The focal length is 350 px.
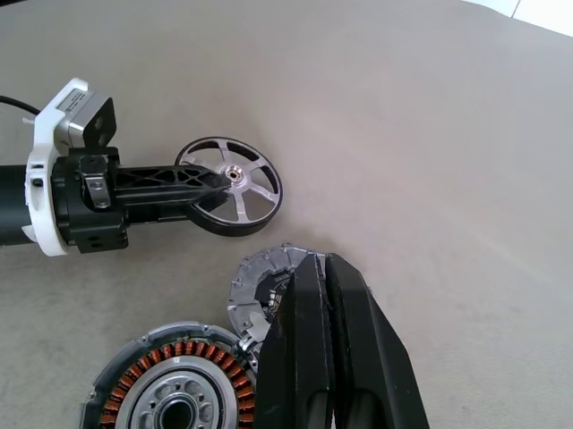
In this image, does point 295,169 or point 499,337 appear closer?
point 499,337

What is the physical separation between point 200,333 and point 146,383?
0.105 ft

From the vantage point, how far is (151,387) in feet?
0.481

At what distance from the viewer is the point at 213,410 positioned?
145 millimetres

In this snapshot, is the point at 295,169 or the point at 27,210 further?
the point at 295,169

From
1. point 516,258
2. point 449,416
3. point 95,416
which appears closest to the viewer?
point 95,416

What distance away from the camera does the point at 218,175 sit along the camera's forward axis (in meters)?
0.225

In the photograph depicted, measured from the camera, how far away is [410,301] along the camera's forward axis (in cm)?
23.6

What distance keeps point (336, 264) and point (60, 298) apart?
0.223 metres

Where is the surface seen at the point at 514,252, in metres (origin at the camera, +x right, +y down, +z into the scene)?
(0.174, 0.028, 0.260)

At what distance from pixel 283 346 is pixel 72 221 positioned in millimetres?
146

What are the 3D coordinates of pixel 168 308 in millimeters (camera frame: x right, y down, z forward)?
(-74, 62, 231)

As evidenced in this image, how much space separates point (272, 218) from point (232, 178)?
1.87 inches

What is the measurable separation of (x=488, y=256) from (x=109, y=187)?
256 millimetres

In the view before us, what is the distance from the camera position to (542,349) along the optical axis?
0.220 meters

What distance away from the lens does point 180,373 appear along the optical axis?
0.151 metres

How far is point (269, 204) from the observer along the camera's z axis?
26.7 cm

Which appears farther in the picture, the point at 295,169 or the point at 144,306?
the point at 295,169

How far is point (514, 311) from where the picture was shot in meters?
0.232

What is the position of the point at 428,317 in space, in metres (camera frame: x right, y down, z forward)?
(0.096, 0.068, 0.230)

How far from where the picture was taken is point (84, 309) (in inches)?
9.03

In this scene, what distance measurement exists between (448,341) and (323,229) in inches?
4.42

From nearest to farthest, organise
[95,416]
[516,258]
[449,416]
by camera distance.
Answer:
1. [95,416]
2. [449,416]
3. [516,258]
